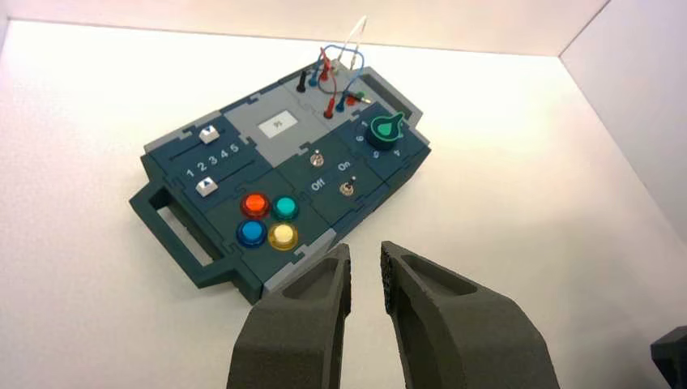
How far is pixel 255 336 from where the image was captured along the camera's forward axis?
72 millimetres

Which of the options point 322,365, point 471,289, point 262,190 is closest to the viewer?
point 322,365

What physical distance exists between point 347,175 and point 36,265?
367 mm

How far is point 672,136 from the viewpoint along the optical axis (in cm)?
66.6

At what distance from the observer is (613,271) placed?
23.00 inches

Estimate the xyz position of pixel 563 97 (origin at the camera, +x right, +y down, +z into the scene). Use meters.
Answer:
(0.507, -0.226, 0.797)

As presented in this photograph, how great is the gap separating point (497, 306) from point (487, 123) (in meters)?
0.677

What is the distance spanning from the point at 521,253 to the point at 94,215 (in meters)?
0.608

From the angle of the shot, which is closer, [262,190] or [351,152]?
[262,190]

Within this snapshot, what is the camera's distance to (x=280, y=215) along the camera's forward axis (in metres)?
0.388

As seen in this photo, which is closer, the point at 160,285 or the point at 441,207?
the point at 160,285

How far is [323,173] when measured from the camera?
435mm

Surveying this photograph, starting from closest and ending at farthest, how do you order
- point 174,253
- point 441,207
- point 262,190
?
point 174,253
point 262,190
point 441,207

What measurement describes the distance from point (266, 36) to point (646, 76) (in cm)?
75.3

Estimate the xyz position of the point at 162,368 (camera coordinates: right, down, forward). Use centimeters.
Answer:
(-19.1, 18.4, 37.1)

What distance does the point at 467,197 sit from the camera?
1.921ft

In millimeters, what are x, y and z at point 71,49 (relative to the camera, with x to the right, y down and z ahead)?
(-418, -228, 538)

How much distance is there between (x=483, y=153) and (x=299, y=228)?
415 millimetres

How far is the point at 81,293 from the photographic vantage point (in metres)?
0.386

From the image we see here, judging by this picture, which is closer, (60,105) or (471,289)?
(471,289)

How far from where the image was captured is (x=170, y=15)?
58.3cm

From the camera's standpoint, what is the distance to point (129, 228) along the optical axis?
0.431m

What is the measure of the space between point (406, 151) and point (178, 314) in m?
0.349
